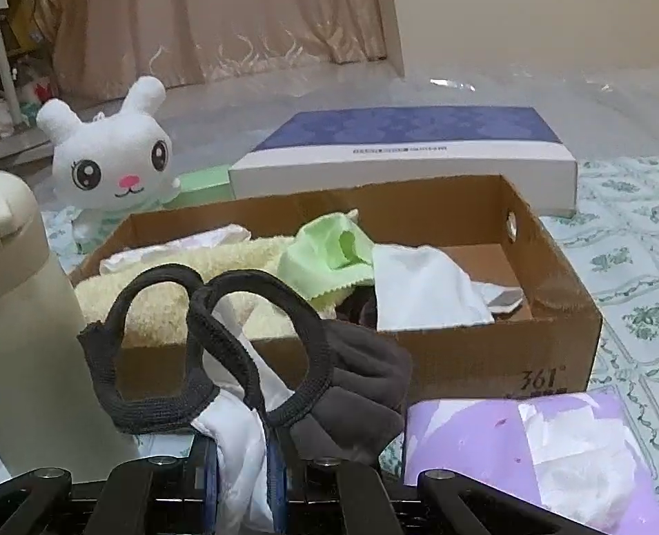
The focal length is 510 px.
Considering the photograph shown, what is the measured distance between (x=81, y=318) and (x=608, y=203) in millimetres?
500

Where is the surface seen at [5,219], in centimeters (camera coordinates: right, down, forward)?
(-11.2, -1.9, 15.5)

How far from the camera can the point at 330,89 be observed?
118.8cm

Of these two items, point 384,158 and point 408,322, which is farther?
point 384,158

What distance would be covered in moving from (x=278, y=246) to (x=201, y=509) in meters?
0.295

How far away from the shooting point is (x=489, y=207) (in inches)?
16.81

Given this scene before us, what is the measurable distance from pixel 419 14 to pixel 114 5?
135.9cm

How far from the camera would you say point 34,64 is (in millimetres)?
1801

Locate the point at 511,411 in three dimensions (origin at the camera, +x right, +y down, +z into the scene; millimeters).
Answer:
(72, 53, 186)

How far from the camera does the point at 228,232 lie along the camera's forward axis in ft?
1.347

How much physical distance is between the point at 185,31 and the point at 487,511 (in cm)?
213.5

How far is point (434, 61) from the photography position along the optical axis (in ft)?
4.045

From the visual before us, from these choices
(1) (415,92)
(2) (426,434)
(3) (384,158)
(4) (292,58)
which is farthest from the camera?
(4) (292,58)

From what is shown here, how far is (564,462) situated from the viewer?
145 mm

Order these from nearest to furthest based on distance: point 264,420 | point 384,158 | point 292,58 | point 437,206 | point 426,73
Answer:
point 264,420
point 437,206
point 384,158
point 426,73
point 292,58

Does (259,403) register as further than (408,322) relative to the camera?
No

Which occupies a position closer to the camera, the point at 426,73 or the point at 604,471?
the point at 604,471

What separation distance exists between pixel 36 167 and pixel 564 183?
1.459 metres

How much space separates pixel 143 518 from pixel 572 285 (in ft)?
0.850

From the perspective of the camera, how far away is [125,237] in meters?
0.434

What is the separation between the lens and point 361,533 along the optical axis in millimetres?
68

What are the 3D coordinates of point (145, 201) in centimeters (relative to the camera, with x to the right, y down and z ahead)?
(-17.3, -6.5, 46.8)

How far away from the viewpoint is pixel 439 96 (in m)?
1.016
